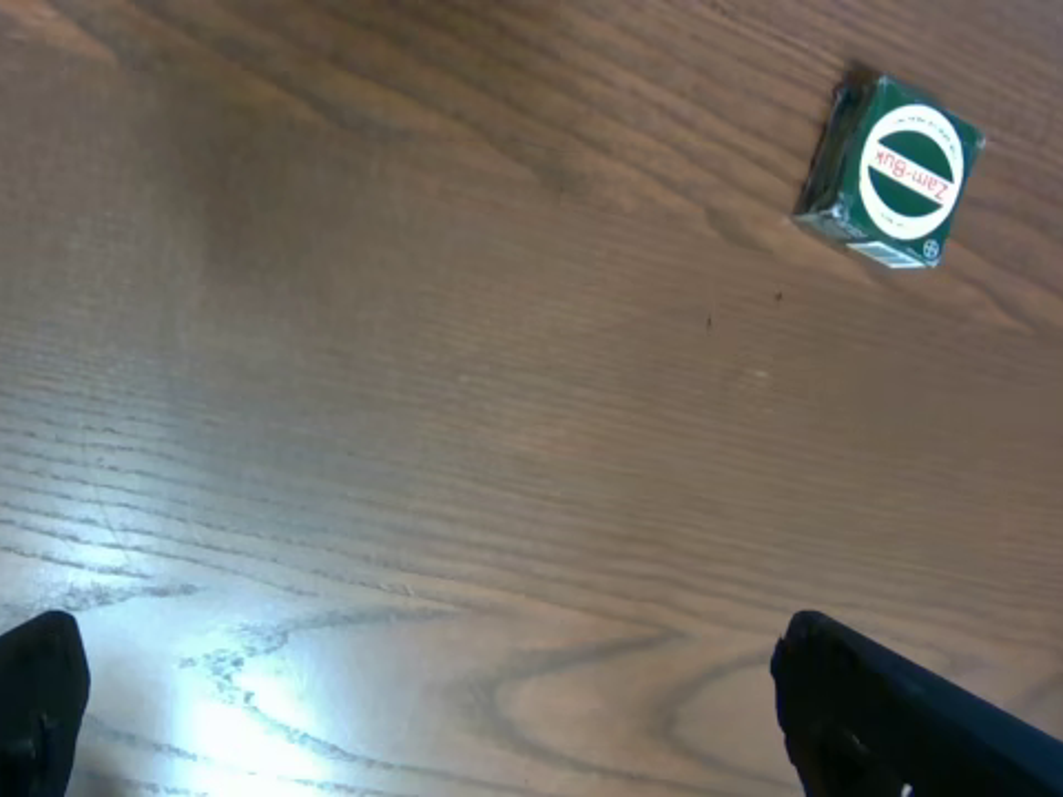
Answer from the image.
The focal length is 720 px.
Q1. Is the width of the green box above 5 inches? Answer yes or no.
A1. No.

